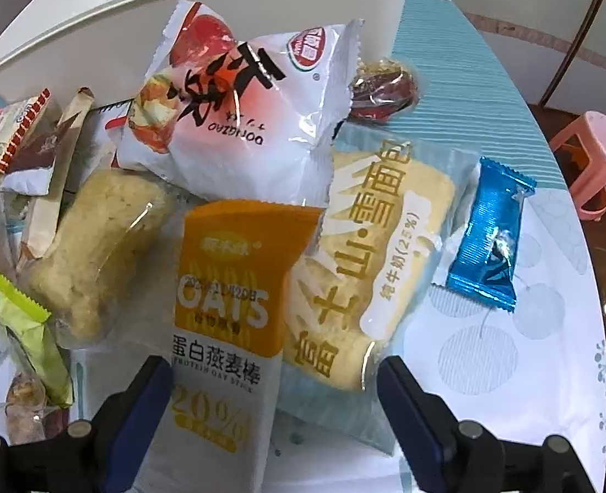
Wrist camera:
**Question:** Depth reading at the blue candy at (x=488, y=236)? [centimeters]
**Answer:** About 14.1 cm

**Question:** Pixel (x=306, y=26) further away than the orange oat bar at (x=226, y=310)?
**Answer:** Yes

**Question:** Give me the depth of pixel (x=530, y=248). [centimeters]
**Answer:** About 15.7 cm

**Question:** How far is the blue candy at (x=488, y=236) away from the orange oat bar at (x=226, y=310)? [centimeters]
**Answer:** About 12.1 cm

**Question:** Assess if pixel (x=92, y=42) is at a larger distance from the camera than pixel (x=257, y=54).
**Answer:** Yes

**Question:** Taking pixel (x=399, y=204) as the reference, how far behind it is pixel (x=67, y=187) in depth? [centimeters]
**Answer:** About 5.5 cm

**Question:** Camera-to-pixel (x=430, y=7) range? [centimeters]
**Answer:** About 24.9 cm

**Question:** how far away is pixel (x=306, y=26) from pixel (x=399, y=204)
[centimeters]
**Answer:** About 12.1 cm

